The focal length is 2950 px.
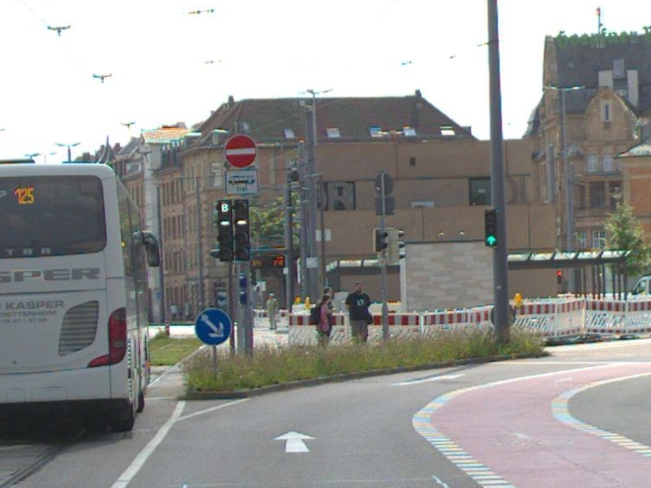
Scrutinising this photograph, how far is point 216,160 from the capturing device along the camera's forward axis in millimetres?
51810

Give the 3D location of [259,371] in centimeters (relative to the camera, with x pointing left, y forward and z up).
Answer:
(106, 4739, -204)

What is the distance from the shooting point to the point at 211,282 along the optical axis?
155 ft

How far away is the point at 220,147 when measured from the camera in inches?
2029

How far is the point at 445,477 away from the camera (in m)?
25.4

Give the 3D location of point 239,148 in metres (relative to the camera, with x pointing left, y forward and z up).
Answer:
(1.50, 51.64, 1.67)

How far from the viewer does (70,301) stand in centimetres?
3351

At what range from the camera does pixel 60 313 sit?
3347cm

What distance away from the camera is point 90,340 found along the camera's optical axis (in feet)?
110

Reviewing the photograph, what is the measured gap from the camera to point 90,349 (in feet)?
110

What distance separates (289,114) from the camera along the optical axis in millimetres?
51798
